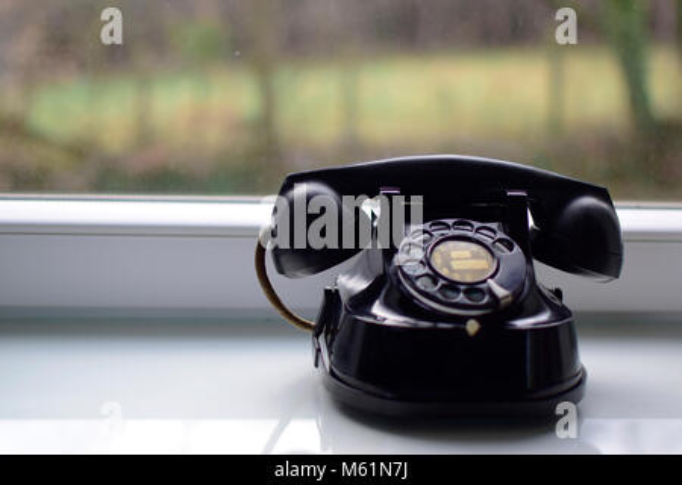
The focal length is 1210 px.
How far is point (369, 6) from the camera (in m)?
1.004
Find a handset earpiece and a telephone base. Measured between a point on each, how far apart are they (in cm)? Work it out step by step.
Handset earpiece: at (314, 229), depth: about 79.3 cm
Telephone base: at (452, 406), depth: about 72.5 cm
Difference across the image: about 13.6 cm
Depth difference = 79.3 - 72.5 = 6.8 cm
Total distance = sqrt(difference across the image^2 + depth difference^2) = sqrt(13.6^2 + 6.8^2) = 15.2 cm
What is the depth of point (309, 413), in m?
0.780
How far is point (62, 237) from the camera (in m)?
0.959
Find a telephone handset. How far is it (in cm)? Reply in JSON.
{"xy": [441, 281], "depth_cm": 75.6}
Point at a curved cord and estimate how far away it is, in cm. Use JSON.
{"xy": [270, 288], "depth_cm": 87.3}
